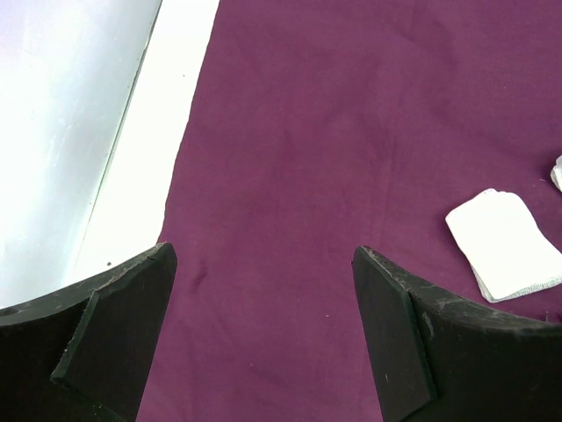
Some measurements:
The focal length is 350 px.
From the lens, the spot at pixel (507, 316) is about 7 cm away.
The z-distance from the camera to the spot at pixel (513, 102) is 26 cm.
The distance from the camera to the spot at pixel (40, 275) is 34 cm.
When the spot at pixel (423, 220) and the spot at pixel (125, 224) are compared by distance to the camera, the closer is the spot at pixel (423, 220).
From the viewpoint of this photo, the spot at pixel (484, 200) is 24 cm away.
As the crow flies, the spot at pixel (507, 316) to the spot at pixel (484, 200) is 20 cm.
